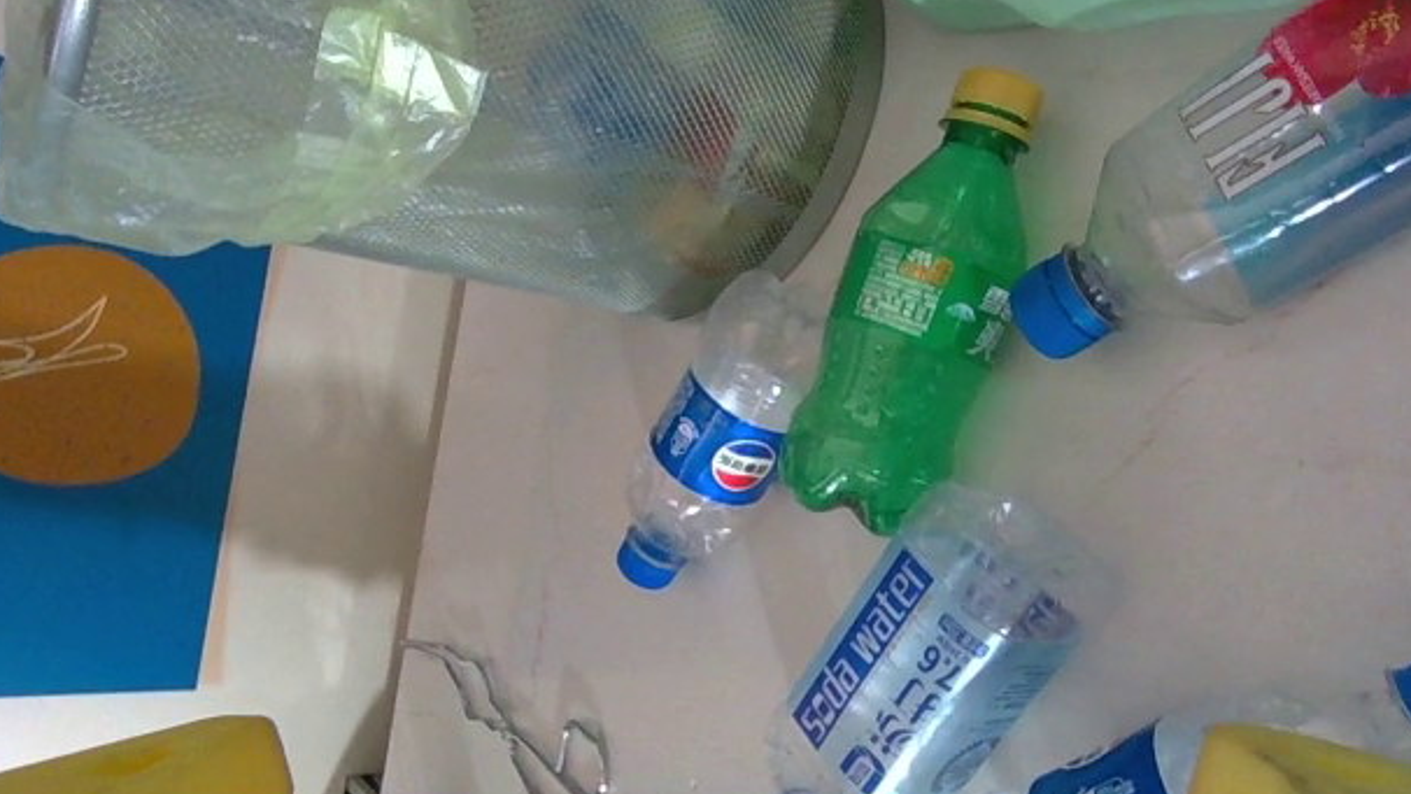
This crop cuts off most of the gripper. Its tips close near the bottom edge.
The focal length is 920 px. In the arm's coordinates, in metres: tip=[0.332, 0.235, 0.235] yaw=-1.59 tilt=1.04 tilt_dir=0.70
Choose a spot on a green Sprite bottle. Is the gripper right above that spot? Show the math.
Green Sprite bottle: pixel (920, 315)
Where the gripper would land: (1337, 707)
Error right in the image ≈ -0.096 m
Error up in the image ≈ 0.121 m
Image right, in the arm's axes = (cos(yaw), sin(yaw)) = (cos(-1.59), sin(-1.59)) = (-0.019, -1.000)
Image up, in the arm's axes = (-sin(yaw), cos(yaw)) = (1.000, -0.019)
Move = error right * image right + error up * image up = -0.096 * (-0.019, -1.000) + 0.121 * (1.000, -0.019) = (0.123, 0.094) m
New position = tip + move = (0.332, 0.235) + (0.123, 0.094) = (0.455, 0.329) m
Length of the move = sqrt(0.123^2 + 0.094^2) = 0.155 m
Lined up (within 0.02 m)? 0.155 >= 0.02, so no
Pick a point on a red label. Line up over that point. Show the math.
Red label: pixel (1391, 31)
Where the gripper would land: (1337, 707)
Error right in the image ≈ 0.039 m
Error up in the image ≈ 0.150 m
Image right, in the arm's axes = (cos(yaw), sin(yaw)) = (cos(-1.59), sin(-1.59)) = (-0.019, -1.000)
Image up, in the arm's axes = (-sin(yaw), cos(yaw)) = (1.000, -0.019)
Move = error right * image right + error up * image up = 0.039 * (-0.019, -1.000) + 0.150 * (1.000, -0.019) = (0.149, -0.042) m
New position = tip + move = (0.332, 0.235) + (0.149, -0.042) = (0.481, 0.193) m
Length of the move = sqrt(0.149^2 + (-0.042)^2) = 0.155 m
Lined up already (within 0.02 m)? 0.155 >= 0.02, so no
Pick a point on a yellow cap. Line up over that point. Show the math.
Yellow cap: pixel (993, 98)
Where the gripper would land: (1337, 707)
Error right in the image ≈ -0.070 m
Error up in the image ≈ 0.193 m
Image right, in the arm's axes = (cos(yaw), sin(yaw)) = (cos(-1.59), sin(-1.59)) = (-0.019, -1.000)
Image up, in the arm's axes = (-sin(yaw), cos(yaw)) = (1.000, -0.019)
Move = error right * image right + error up * image up = -0.070 * (-0.019, -1.000) + 0.193 * (1.000, -0.019) = (0.194, 0.066) m
New position = tip + move = (0.332, 0.235) + (0.194, 0.066) = (0.526, 0.301) m
Length of the move = sqrt(0.194^2 + 0.066^2) = 0.205 m
Lined up already (within 0.02 m)? 0.205 >= 0.02, so no
